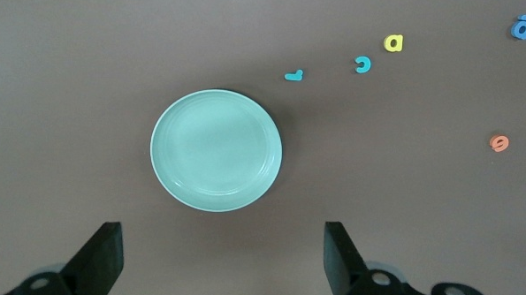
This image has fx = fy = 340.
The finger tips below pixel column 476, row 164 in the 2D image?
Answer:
Yes.
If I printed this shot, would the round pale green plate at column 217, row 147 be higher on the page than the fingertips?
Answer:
Yes.
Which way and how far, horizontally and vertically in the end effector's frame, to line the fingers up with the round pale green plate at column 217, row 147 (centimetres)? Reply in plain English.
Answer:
It's 4 cm left and 4 cm down in the gripper's frame.
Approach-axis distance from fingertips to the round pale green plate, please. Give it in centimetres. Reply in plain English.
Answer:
37 cm or so.
